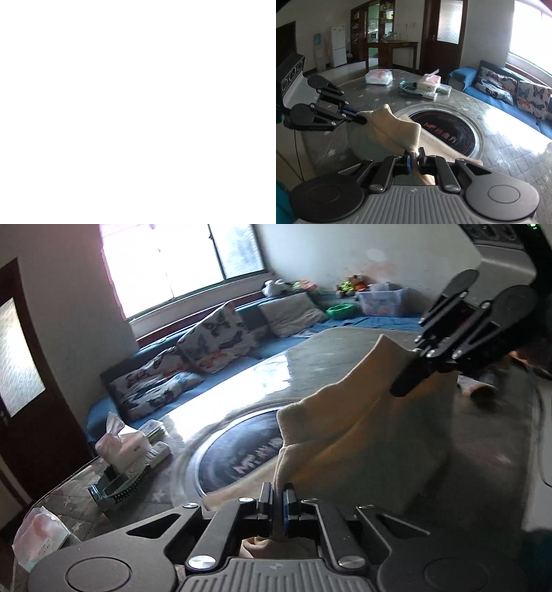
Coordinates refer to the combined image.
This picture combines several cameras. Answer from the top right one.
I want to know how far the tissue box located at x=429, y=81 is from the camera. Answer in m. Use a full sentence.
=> From the viewpoint of this photo, the tissue box located at x=429, y=81 is 0.561 m away.
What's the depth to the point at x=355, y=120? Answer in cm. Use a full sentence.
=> Seen from the camera, the point at x=355, y=120 lies at a depth of 22.3 cm.
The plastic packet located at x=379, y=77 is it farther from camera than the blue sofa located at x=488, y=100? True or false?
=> False
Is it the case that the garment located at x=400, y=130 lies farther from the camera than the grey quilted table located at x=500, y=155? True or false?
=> False
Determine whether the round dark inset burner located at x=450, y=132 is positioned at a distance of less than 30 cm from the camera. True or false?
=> False
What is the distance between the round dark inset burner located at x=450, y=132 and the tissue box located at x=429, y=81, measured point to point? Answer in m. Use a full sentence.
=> A straight line from the round dark inset burner located at x=450, y=132 to the tissue box located at x=429, y=81 would be 0.274 m long.
